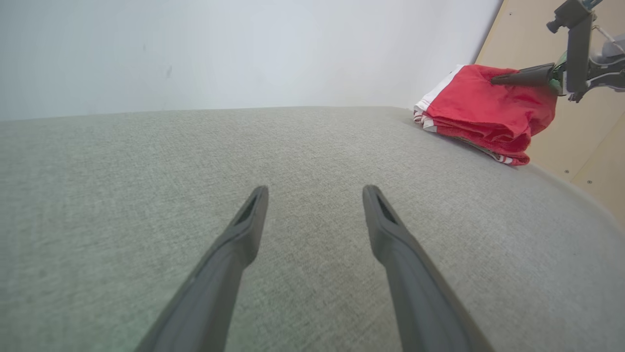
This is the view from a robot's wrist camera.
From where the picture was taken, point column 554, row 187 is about 29 cm away.
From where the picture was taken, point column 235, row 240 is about 7 cm away.
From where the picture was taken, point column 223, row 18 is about 40 cm away.
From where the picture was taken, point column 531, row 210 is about 21 cm away.
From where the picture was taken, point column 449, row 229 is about 15 cm away.
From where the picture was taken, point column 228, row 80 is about 46 cm away.
